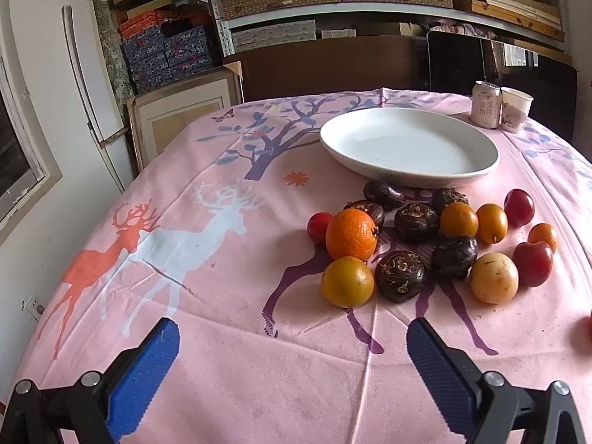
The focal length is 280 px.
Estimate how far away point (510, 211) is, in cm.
22.2
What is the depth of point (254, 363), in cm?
17.7
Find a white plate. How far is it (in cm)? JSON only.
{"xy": [395, 145], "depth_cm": 37.5}
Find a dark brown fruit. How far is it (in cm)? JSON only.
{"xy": [400, 275], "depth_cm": 18.9}
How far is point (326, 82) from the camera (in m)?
1.109
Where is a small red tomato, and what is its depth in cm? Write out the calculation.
Pixel: (317, 224)
Edges: (314, 241), (322, 212)
Span in the image = sqrt((322 - 314)^2 + (241 - 212)^2) = 30 px
Real span: about 2.7 cm
Distance = focal length * real span / span in the image = 280 * 2.7 / 30 = 25.2 cm
